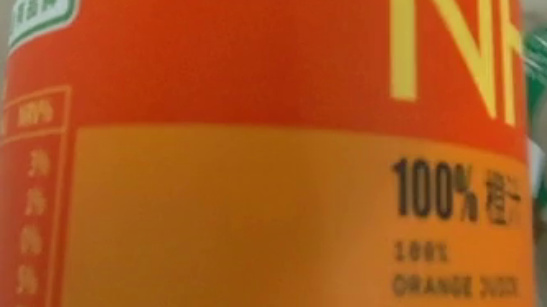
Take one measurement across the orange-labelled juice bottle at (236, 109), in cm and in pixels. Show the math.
Real size ≈ 5.4 cm
Endpoints: (4, 109), (524, 109)
Size in the image = 524 - 4 = 520 px
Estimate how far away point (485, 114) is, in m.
0.061
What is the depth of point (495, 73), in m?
0.063
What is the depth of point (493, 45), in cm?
6.4
